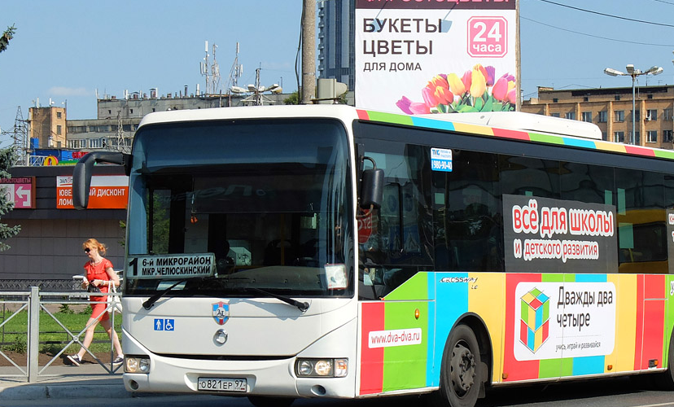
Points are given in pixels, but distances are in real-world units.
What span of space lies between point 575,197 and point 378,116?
3595mm

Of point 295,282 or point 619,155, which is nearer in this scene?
point 295,282

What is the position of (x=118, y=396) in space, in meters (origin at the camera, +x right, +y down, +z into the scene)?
(-2.51, 2.21, 13.56)

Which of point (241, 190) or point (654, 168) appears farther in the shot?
point (654, 168)

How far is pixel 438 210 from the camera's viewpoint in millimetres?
11359

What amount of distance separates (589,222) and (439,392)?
340 centimetres

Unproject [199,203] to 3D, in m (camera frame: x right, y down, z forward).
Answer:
(-1.25, 0.00, 10.60)

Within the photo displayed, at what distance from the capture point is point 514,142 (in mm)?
12671

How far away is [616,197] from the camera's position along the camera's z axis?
14.1 m

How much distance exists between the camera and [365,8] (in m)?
27.2

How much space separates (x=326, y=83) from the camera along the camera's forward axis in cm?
1743

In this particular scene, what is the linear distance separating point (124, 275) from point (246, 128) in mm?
1804

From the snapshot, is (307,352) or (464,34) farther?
(464,34)

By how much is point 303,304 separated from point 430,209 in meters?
1.83

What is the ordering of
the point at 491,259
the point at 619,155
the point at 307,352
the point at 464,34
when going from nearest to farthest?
the point at 307,352 < the point at 491,259 < the point at 619,155 < the point at 464,34

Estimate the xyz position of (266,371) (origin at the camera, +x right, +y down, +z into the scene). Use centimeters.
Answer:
(-61, 147, 1026)

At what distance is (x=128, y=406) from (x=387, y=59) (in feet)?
52.3

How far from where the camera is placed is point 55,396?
13393mm

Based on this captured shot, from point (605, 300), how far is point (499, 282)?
7.26ft

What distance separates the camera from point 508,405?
42.8 ft

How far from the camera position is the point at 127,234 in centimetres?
1070

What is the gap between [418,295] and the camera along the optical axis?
11.0 meters

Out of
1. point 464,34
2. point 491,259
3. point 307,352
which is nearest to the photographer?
point 307,352
